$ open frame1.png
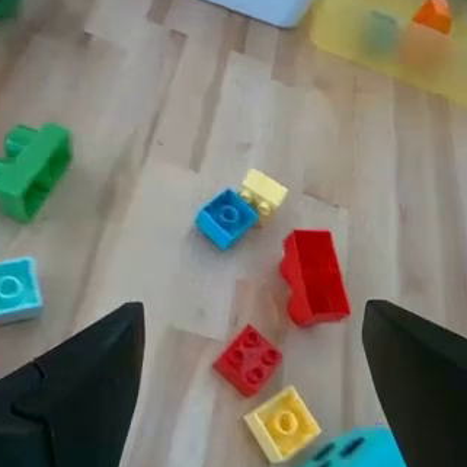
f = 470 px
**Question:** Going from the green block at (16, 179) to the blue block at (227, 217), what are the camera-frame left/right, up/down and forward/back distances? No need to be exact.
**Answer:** right 5 in / down 1 in / forward 2 in

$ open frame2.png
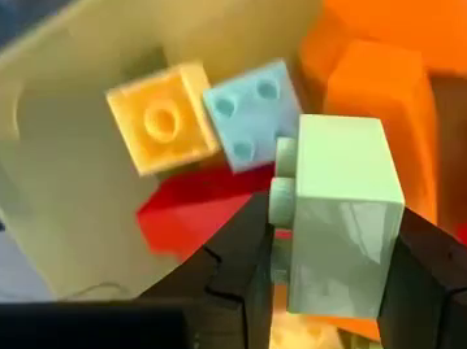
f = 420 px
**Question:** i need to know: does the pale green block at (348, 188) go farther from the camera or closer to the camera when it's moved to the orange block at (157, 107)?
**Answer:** farther

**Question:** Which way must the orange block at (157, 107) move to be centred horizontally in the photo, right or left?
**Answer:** right

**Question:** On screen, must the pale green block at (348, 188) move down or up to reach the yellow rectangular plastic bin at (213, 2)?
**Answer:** up

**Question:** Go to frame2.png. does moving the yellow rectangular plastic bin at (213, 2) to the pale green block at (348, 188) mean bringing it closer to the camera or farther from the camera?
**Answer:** closer

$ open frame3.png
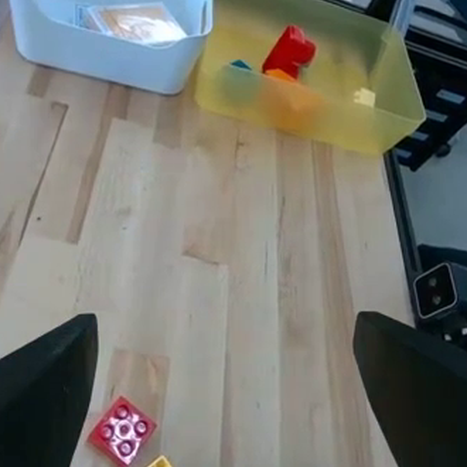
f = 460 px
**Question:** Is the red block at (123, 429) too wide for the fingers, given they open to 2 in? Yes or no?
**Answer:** no

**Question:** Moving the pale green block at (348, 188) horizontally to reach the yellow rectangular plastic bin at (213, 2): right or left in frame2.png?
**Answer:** left

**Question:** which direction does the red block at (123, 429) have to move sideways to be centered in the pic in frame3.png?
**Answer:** right

